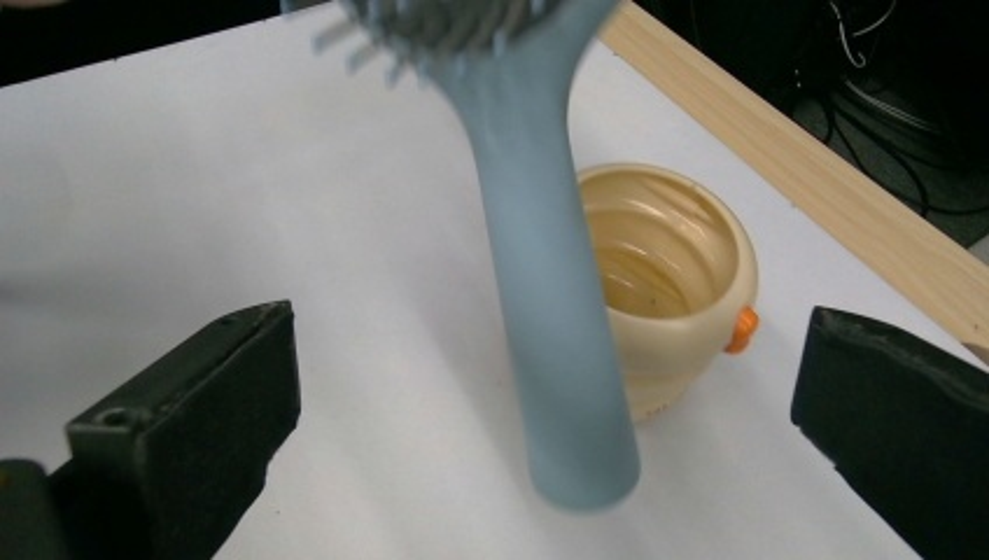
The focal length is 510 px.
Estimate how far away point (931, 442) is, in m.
0.064
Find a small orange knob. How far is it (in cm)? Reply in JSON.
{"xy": [747, 323], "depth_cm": 19.8}
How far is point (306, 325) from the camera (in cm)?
29.8
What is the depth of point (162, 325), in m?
0.297
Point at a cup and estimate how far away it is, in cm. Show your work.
Location: (675, 255)
Edge pixels: (654, 167), (701, 372)
Apparent size = √((701 - 654)² + (372 - 167)²) = 210 px
Real size ≈ 9.7 cm
Depth = focal length · real size / apparent size = 510 · 9.7 / 210 = 23.6 cm
